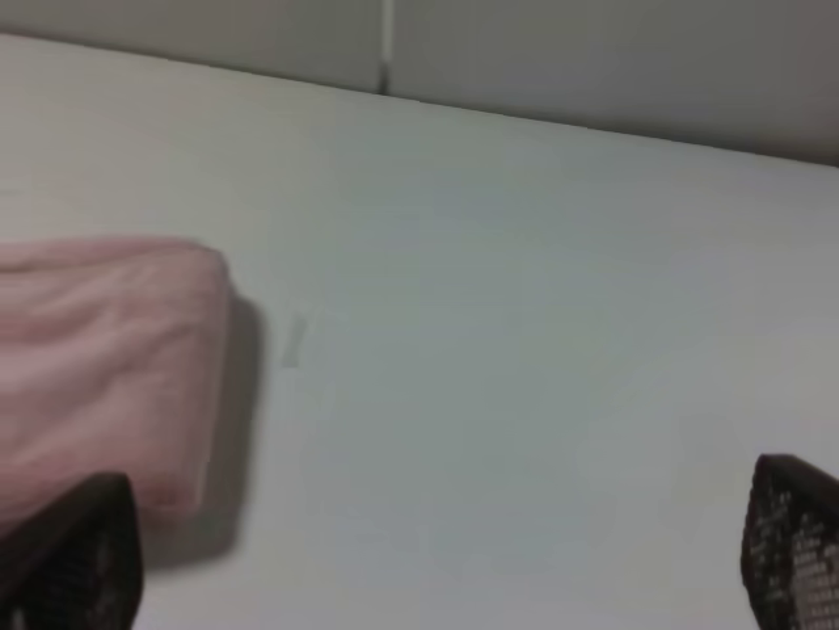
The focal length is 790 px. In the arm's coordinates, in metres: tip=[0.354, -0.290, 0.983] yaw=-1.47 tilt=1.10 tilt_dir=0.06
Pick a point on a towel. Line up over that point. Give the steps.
Towel: at (106, 356)
Going straight down, the gripper lands: below the image
Offset right in the image ≈ -0.133 m
Offset up in the image ≈ 0.175 m
Image right, in the arm's axes = (cos(yaw), sin(yaw)) = (cos(-1.47), sin(-1.47)) = (0.101, -0.995)
Image up, in the arm's axes = (-sin(yaw), cos(yaw)) = (0.995, 0.101)
Move = offset right × image right + offset up × image up = -0.133 × (0.101, -0.995) + 0.175 × (0.995, 0.101) = (0.161, 0.150) m
Target = tip + move = (0.354, -0.290) + (0.161, 0.150) = (0.515, -0.140) m
Length of the move = √(0.161² + 0.150²) = 0.220 m
Lined up already (within 0.02 m)? 0.220 ≥ 0.02, so no
